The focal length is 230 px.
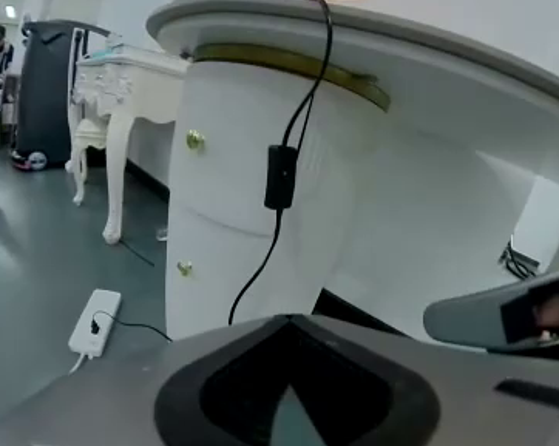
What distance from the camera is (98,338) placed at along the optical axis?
510 millimetres

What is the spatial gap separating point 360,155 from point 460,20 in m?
0.633

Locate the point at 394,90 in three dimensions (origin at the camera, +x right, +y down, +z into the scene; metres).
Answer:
(0.166, -0.189, 0.283)

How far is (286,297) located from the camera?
425mm

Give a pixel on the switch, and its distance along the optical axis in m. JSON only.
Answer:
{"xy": [280, 175], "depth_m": 0.207}

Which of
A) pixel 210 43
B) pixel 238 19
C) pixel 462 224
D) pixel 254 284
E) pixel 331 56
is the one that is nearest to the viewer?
pixel 238 19

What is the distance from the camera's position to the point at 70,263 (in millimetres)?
723

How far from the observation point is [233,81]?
0.267 meters

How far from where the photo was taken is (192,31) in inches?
9.13

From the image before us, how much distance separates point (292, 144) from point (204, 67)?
0.172 metres

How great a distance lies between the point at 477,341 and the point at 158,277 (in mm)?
945

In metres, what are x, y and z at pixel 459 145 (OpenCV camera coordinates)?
(0.520, -0.214, 0.549)

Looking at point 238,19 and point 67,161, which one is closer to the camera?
point 238,19

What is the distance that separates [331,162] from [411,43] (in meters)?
0.186

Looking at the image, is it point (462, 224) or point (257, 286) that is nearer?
point (257, 286)

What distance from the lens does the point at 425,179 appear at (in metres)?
0.624

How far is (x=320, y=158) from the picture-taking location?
312 mm

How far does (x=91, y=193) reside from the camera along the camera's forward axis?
1.192 metres
